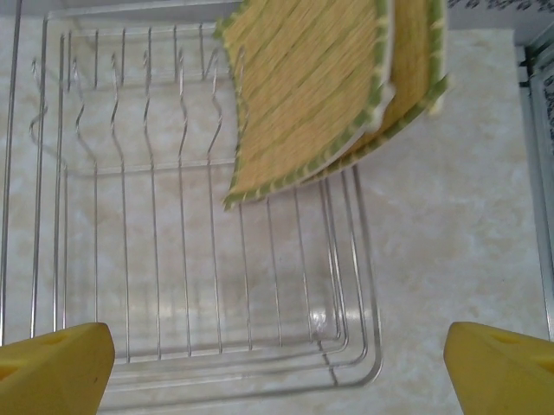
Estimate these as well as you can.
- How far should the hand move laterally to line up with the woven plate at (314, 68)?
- About 2.8 cm to the right.
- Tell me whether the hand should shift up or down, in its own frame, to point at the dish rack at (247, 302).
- The gripper should go down.
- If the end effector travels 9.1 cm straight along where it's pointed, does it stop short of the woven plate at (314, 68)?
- Yes.
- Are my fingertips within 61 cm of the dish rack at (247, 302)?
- Yes.
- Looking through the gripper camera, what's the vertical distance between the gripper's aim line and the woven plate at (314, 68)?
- Nudge it 5.8 cm up.
